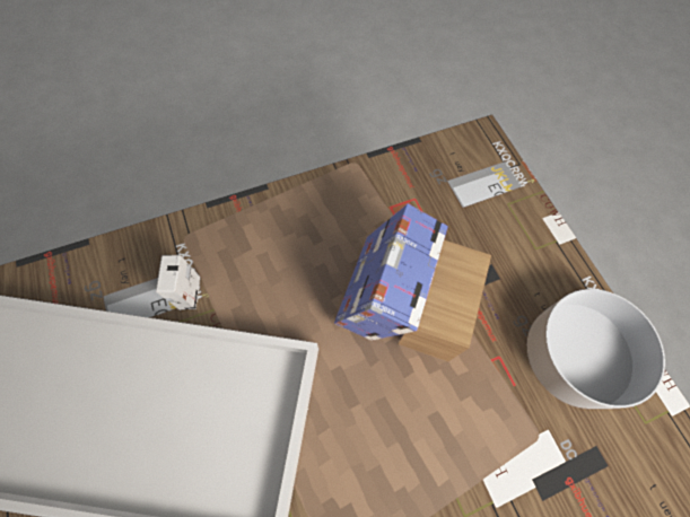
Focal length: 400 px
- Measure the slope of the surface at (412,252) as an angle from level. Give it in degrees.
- About 21°.
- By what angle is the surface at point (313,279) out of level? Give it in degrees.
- About 0°.
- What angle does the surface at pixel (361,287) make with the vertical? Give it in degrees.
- About 21°.
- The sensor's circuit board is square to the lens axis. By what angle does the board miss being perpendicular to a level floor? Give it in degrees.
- About 66°.
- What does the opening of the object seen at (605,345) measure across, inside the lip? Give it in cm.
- About 11 cm.
